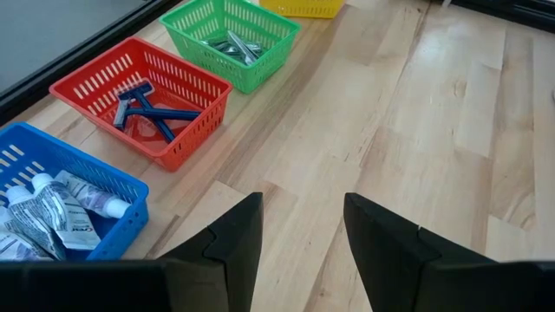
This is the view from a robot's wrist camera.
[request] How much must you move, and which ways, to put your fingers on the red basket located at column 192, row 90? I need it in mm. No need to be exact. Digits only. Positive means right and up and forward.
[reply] [-115, +18, +244]
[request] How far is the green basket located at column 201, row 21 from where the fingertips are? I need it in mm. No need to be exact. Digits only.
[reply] 387
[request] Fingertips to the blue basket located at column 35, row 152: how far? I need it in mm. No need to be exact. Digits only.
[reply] 299
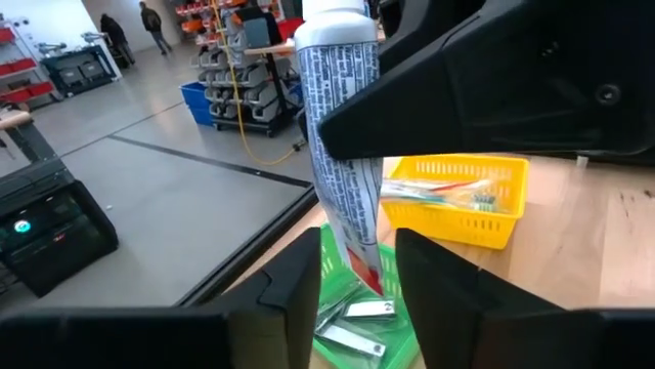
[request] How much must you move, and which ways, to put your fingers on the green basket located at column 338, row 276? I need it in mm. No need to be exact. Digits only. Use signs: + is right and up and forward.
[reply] [-2, -162, +215]
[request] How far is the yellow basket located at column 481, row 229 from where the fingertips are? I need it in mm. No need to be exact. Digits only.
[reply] 274
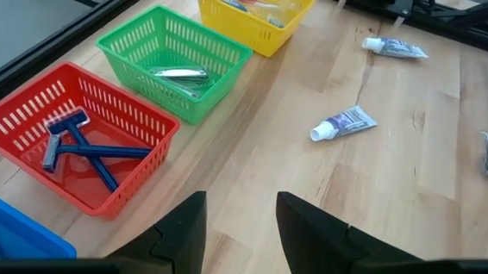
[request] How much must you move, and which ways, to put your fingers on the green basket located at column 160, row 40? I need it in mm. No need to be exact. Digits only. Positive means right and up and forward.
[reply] [-92, +77, +328]
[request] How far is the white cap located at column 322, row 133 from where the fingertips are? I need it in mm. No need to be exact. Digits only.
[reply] 247
